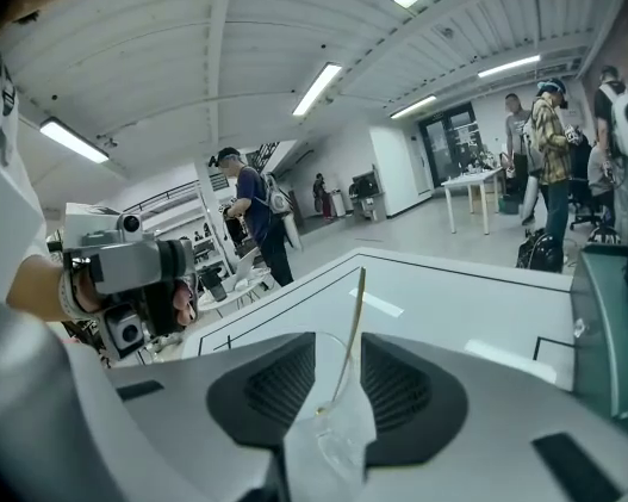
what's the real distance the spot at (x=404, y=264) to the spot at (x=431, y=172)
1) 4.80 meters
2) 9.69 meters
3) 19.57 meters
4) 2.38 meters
1
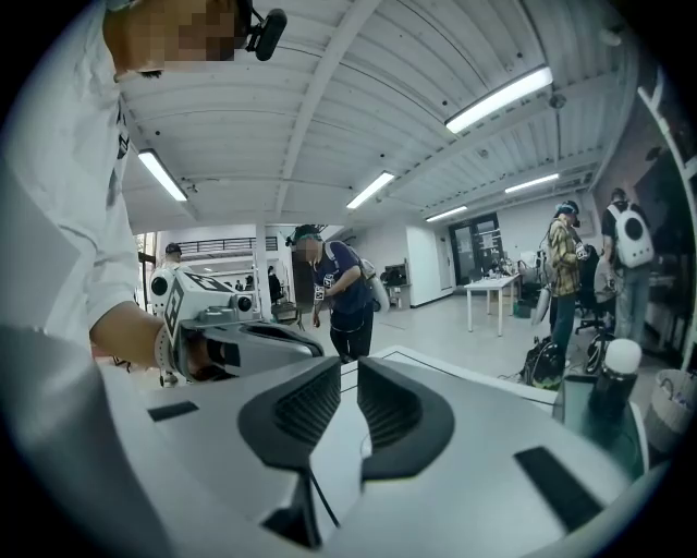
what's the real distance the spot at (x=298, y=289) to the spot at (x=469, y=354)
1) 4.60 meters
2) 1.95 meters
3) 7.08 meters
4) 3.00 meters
1
